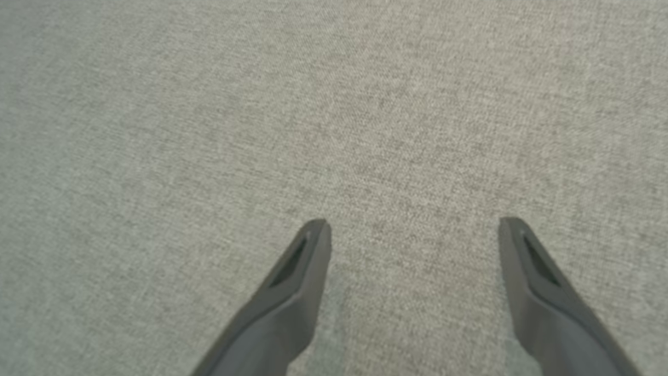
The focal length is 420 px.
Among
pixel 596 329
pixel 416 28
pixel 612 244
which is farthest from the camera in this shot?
pixel 416 28

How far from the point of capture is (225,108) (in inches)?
6.55

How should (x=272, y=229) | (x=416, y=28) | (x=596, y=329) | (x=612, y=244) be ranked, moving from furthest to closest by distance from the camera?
(x=416, y=28) > (x=272, y=229) > (x=612, y=244) > (x=596, y=329)

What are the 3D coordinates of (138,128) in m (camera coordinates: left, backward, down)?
(0.075, -0.177, -0.023)

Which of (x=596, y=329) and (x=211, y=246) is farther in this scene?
(x=211, y=246)

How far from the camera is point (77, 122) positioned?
0.191m

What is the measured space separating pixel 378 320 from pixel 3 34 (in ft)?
0.879

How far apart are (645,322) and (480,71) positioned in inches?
3.59

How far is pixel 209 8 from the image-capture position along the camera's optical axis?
20.5 cm

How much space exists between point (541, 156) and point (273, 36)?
119 mm

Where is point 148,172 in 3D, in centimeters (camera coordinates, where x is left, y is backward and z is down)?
(6.6, -16.3, -0.5)

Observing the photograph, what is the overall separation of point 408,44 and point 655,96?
0.084 meters

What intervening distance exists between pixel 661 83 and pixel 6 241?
0.237m

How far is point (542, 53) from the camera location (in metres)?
0.135

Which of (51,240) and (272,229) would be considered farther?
(51,240)

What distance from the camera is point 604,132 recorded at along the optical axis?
4.50 inches

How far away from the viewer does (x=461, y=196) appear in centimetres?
11.9

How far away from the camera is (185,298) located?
0.134m

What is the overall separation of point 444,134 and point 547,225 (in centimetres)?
4.3

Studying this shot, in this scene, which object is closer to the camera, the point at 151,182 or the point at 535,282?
the point at 535,282

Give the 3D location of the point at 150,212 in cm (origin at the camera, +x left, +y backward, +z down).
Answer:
(6.2, -15.4, 0.9)

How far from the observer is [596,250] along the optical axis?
99 millimetres

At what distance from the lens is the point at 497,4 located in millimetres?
154
